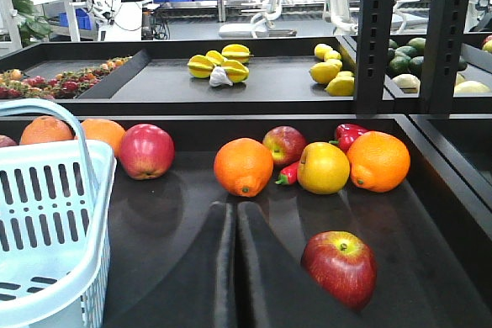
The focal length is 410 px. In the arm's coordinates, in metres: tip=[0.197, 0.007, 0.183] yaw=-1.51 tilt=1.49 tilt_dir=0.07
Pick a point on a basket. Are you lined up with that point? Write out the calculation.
Basket: at (33, 298)
Going straight down, the gripper lands: below the image
Error right in the image ≈ -0.138 m
Error up in the image ≈ 0.104 m
Image right, in the arm's axes = (cos(yaw), sin(yaw)) = (cos(-1.51), sin(-1.51)) = (0.061, -0.998)
Image up, in the arm's axes = (-sin(yaw), cos(yaw)) = (0.998, 0.061)
Move = error right × image right + error up × image up = -0.138 × (0.061, -0.998) + 0.104 × (0.998, 0.061) = (0.095, 0.144) m
Target = tip + move = (0.197, 0.007) + (0.095, 0.144) = (0.292, 0.151) m
Distance to move = √(0.095² + 0.144²) = 0.173 m
Lined up (within 0.02 m)? 0.173 ≥ 0.02, so no
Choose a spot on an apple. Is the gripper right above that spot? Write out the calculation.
Apple: at (341, 267)
Going straight down, the gripper lands: below the image
Error right in the image ≈ 0.096 m
Error up in the image ≈ 0.219 m
Image right, in the arm's axes = (cos(yaw), sin(yaw)) = (cos(-1.51), sin(-1.51)) = (0.061, -0.998)
Image up, in the arm's axes = (-sin(yaw), cos(yaw)) = (0.998, 0.061)
Move = error right × image right + error up × image up = 0.096 × (0.061, -0.998) + 0.219 × (0.998, 0.061) = (0.224, -0.082) m
Target = tip + move = (0.197, 0.007) + (0.224, -0.082) = (0.421, -0.075) m
Distance to move = √(0.224² + (-0.082)²) = 0.239 m
Lined up (within 0.02 m)? 0.239 ≥ 0.02, so no
